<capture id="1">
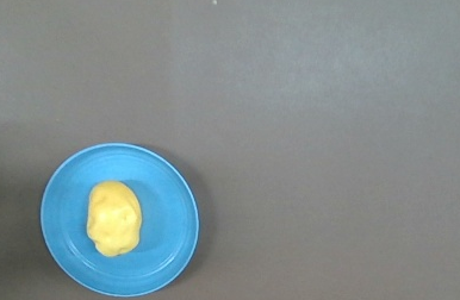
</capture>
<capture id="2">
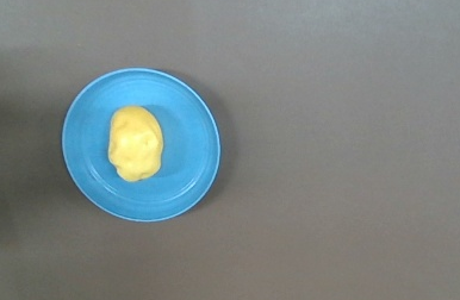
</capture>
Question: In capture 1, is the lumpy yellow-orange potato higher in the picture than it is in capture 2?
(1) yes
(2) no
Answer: (2) no

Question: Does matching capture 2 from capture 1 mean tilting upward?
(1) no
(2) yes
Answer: (1) no

